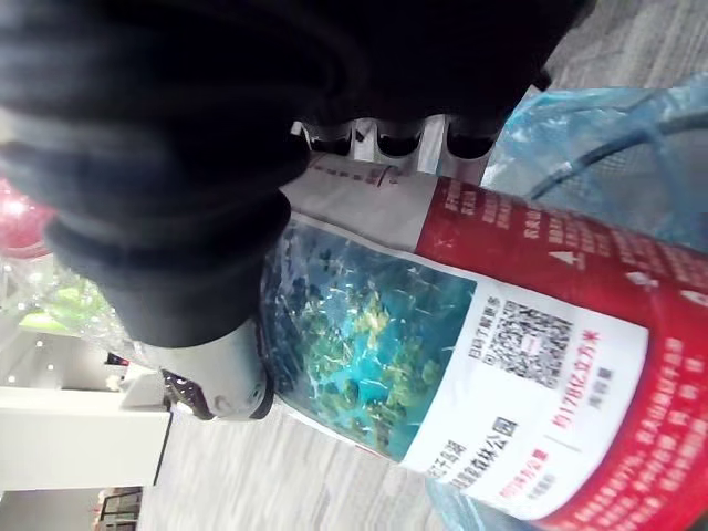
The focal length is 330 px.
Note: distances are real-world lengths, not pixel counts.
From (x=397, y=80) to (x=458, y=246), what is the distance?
0.118 ft

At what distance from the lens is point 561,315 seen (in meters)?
0.068

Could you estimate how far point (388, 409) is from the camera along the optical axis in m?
0.076

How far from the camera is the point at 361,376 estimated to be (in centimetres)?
7.7

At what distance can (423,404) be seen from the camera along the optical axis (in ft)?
0.240

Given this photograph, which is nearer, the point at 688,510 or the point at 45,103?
the point at 45,103

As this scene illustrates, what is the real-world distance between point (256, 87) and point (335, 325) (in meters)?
0.051

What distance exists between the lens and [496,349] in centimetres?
6.9

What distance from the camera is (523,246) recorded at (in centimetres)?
7.4

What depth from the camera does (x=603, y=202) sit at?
182mm

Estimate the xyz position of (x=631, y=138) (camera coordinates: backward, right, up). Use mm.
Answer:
(-124, 106, 51)

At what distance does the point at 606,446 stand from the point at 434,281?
4.6 centimetres

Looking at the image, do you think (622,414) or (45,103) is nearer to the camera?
(45,103)

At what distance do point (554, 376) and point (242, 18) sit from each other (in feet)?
0.256

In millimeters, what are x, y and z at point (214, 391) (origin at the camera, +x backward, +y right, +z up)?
(-72, -29, -25)

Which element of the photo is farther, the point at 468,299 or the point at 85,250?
the point at 468,299

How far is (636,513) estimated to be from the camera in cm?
6.6

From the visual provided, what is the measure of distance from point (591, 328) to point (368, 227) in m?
0.051

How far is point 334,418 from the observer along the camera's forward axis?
0.269 ft

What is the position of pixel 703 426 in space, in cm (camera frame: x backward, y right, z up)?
(-6.1, 6.7, -2.8)

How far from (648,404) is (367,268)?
0.061 metres
